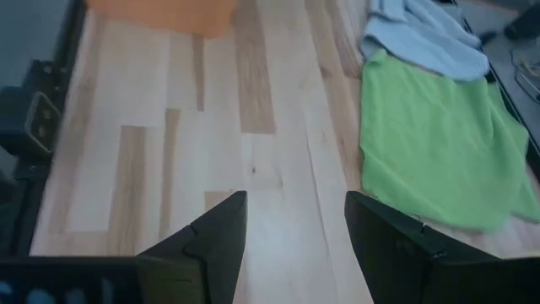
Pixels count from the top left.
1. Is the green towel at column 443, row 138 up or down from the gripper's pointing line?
Move down.
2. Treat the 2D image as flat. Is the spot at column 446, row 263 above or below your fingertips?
The spot at column 446, row 263 appears below the fingertips in the 2D image.
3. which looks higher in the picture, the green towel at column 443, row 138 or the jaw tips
The green towel at column 443, row 138 is higher in the picture.
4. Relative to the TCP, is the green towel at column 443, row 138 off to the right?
Yes.
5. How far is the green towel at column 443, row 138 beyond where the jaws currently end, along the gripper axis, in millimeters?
Looks like 330 mm.
